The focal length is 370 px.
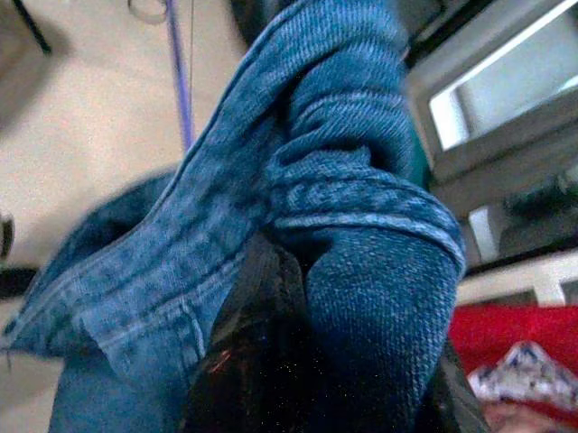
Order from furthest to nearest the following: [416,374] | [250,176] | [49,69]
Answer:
[49,69] > [250,176] > [416,374]

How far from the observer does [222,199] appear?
99 mm

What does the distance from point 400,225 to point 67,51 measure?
1.084m

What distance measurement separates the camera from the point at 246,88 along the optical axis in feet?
0.273

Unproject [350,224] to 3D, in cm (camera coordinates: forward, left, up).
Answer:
(6.5, -1.1, -0.2)

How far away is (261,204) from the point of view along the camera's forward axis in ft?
0.306

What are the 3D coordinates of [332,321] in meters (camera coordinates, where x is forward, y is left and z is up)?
(0.060, -0.007, -0.018)

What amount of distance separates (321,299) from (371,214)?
1.7 cm

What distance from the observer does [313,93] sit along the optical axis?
76 mm

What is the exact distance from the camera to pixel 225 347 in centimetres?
5.8

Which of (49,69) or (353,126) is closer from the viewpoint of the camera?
(353,126)

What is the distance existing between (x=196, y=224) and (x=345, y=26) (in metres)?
0.062

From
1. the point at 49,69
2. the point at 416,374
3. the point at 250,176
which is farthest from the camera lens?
the point at 49,69

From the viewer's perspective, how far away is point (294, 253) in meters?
0.072

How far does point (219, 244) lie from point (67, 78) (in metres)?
0.985

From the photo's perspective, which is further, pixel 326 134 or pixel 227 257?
pixel 227 257

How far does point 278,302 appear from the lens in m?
0.061

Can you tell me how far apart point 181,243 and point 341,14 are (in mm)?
70

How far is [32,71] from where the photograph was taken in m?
0.844

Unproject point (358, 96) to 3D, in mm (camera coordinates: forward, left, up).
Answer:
(72, -14, 23)

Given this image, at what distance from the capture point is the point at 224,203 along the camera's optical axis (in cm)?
9.9

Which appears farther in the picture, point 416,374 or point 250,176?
point 250,176
